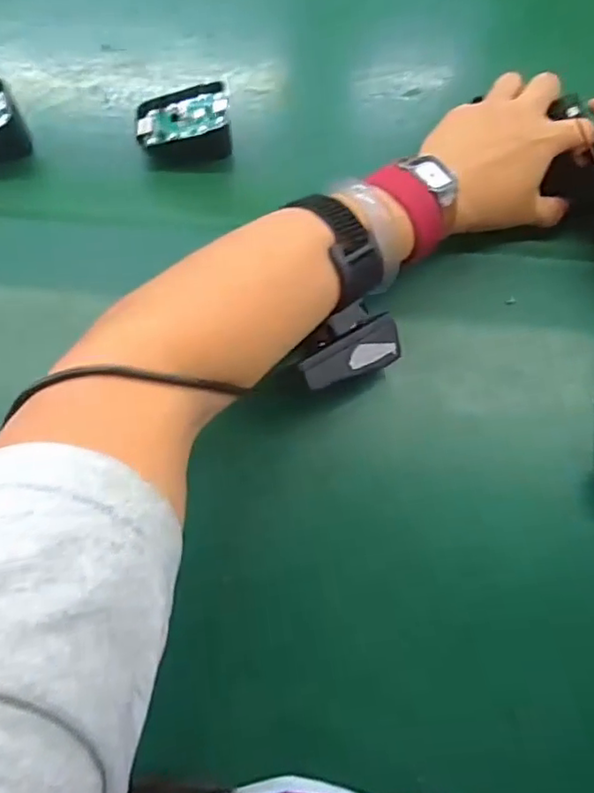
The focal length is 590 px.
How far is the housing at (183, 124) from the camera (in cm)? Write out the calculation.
Endpoints: (135, 124), (230, 124)
Real size ≈ 6.7 cm
Size in pixels = 230 − 135 = 95 px
Depth = focal length × real size ÷ size in pixels = 590 × 6.7 ÷ 95 = 41.6 cm
